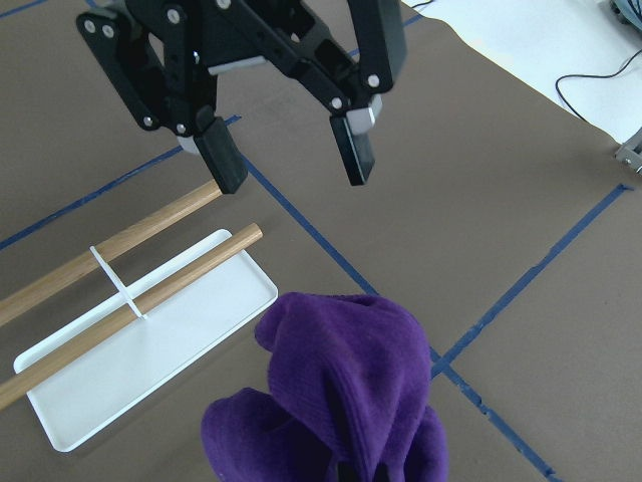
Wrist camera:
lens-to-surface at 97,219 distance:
53.7 cm.
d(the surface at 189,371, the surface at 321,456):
29.8 cm.
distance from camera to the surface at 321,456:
18.4 cm.
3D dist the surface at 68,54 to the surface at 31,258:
34.7 cm.
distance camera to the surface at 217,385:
44.4 cm.
